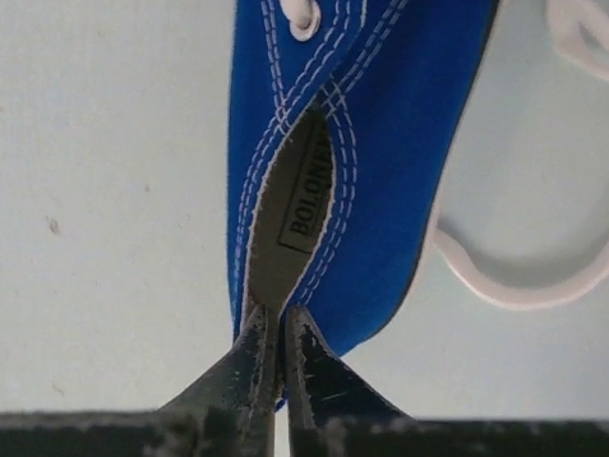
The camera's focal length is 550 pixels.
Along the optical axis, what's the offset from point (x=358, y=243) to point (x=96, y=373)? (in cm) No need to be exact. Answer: The gap is 8 centimetres.
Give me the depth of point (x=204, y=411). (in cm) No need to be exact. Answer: 8 centimetres, roughly.
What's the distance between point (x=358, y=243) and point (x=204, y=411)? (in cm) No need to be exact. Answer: Roughly 9 centimetres.
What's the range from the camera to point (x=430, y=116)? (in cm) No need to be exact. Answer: Estimated at 17 centimetres.
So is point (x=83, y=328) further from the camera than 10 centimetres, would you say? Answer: yes
